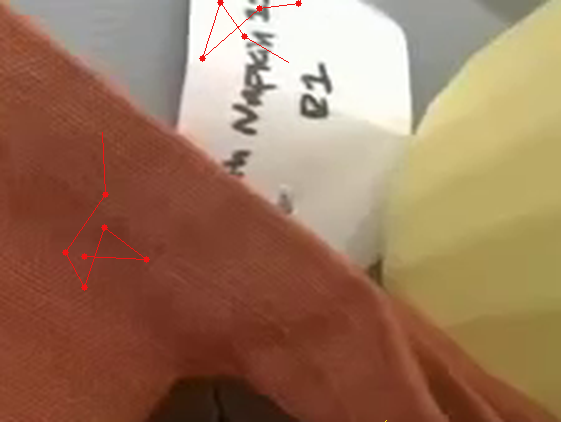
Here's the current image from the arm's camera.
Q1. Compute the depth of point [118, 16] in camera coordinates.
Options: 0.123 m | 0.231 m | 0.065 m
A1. 0.123 m

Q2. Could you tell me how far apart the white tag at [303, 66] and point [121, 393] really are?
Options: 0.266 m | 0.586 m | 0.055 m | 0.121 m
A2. 0.055 m

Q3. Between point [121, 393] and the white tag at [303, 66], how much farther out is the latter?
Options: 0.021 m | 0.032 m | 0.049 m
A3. 0.021 m

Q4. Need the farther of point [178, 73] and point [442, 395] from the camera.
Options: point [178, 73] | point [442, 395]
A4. point [178, 73]

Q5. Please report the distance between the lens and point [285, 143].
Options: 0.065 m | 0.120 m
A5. 0.120 m

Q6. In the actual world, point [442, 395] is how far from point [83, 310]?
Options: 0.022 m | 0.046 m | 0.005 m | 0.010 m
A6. 0.046 m

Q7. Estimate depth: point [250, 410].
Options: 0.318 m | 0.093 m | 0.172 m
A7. 0.093 m

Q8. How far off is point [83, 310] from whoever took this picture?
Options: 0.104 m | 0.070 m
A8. 0.104 m

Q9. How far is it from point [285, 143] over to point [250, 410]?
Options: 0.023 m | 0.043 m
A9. 0.043 m

